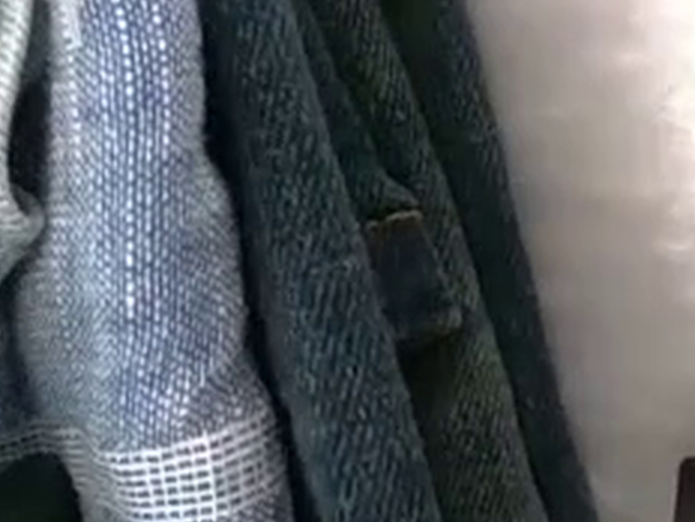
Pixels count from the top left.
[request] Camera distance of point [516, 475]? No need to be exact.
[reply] Point [516, 475] sits about 0.11 m away.
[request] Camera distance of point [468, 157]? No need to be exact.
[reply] Point [468, 157] sits about 0.12 m away.
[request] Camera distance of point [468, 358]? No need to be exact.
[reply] Point [468, 358] sits about 0.11 m away.
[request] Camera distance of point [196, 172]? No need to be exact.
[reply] Point [196, 172] sits about 0.09 m away.
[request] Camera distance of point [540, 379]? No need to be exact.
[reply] Point [540, 379] sits about 0.12 m away.
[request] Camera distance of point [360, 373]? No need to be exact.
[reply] Point [360, 373] sits about 0.10 m away.
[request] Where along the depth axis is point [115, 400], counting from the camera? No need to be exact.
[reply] Around 0.09 m.
